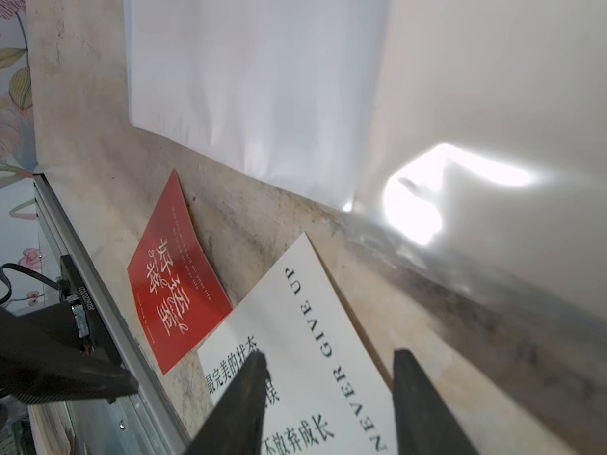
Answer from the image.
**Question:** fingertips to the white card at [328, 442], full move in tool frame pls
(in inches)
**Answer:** left by 0.0; down by 2.8; forward by 0.8

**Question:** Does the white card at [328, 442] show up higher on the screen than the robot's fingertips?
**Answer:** no

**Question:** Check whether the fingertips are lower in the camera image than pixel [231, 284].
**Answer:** yes

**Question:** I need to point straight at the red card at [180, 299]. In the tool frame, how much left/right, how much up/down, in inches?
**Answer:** left by 4.1; down by 3.1

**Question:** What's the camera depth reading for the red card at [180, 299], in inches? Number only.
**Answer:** 9.0

